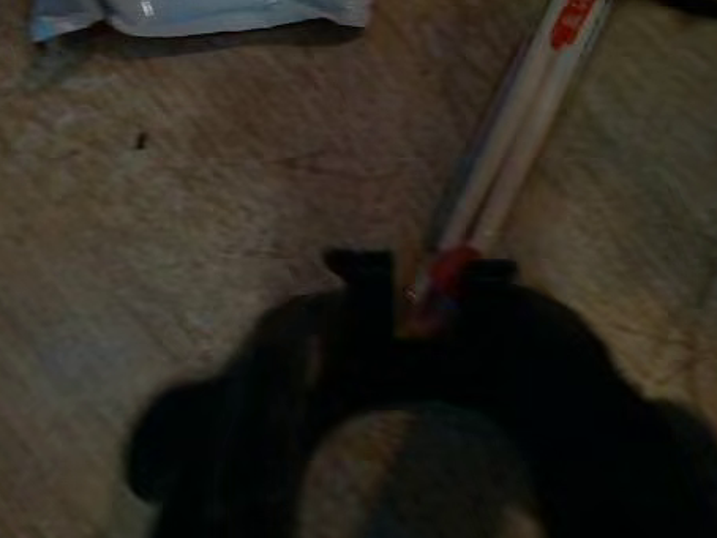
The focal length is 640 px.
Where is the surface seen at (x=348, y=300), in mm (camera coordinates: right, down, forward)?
(-2, 5, 107)

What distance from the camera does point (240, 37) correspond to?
0.449 ft

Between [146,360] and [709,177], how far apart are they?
0.118 m

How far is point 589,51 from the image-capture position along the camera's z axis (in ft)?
0.447

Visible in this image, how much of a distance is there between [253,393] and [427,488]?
55 mm

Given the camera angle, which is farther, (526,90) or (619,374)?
(526,90)

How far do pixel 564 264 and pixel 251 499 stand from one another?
3.19 inches

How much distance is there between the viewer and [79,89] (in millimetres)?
135

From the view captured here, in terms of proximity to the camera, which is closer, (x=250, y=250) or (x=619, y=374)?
(x=619, y=374)

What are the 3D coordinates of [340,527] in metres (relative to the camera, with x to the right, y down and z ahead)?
(-0.003, 0.047, 0.121)

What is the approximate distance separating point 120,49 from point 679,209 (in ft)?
0.397

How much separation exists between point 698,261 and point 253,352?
0.090 m

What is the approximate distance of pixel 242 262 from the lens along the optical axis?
12.9 centimetres

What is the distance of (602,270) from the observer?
0.416 feet

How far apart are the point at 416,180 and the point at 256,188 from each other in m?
0.032

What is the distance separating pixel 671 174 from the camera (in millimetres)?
131

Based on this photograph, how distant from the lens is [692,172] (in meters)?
0.131

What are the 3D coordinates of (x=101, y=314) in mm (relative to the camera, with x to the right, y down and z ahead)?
(-49, 9, 126)

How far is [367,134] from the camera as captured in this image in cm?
13.3

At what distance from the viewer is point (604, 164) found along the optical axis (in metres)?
0.133

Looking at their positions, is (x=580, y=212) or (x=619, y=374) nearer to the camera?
(x=619, y=374)
